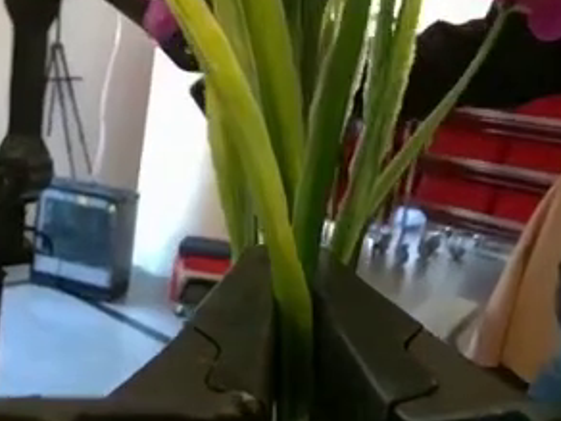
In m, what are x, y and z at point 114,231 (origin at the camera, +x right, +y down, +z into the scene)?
(-0.860, 0.107, 3.152)

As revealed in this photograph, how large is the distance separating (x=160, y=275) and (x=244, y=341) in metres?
3.568

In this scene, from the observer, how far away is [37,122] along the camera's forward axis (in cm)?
78.4

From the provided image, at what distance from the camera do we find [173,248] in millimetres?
3491

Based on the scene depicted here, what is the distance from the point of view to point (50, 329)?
8.885 ft

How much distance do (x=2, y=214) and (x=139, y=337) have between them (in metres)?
2.087

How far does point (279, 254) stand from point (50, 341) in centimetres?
274.4

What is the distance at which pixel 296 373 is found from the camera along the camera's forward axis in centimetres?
9.3

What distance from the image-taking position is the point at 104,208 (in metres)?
3.141

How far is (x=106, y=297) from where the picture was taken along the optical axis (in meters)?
3.216

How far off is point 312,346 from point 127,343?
2778 mm

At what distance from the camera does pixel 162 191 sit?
3.500 m

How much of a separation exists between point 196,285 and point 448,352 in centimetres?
317.9

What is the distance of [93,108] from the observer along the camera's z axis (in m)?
3.573

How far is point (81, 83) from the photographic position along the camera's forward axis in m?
3.556

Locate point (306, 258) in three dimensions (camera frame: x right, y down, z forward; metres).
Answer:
(0.004, 0.007, 0.098)

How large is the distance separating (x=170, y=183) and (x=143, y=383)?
3.489 meters

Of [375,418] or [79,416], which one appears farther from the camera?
[375,418]

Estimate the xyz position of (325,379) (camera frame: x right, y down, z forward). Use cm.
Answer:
(0.6, 2.2, 8.2)
